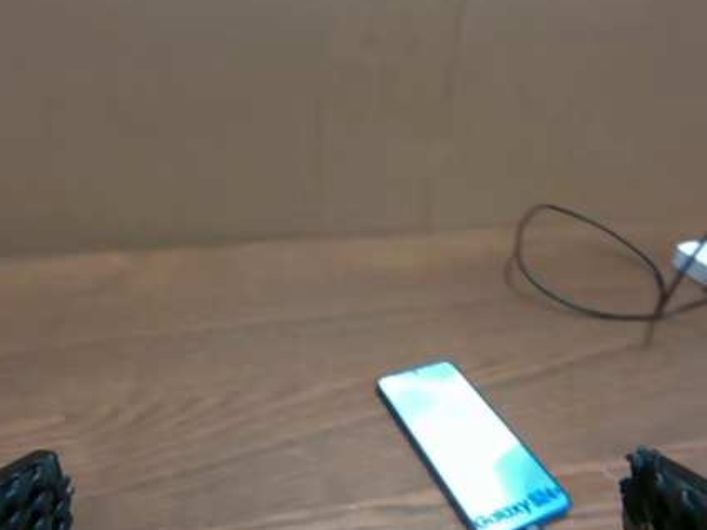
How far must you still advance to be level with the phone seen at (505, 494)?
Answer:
20.1 centimeters
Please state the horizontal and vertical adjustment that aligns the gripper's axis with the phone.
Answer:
11.7 centimeters right / 21.4 centimeters down
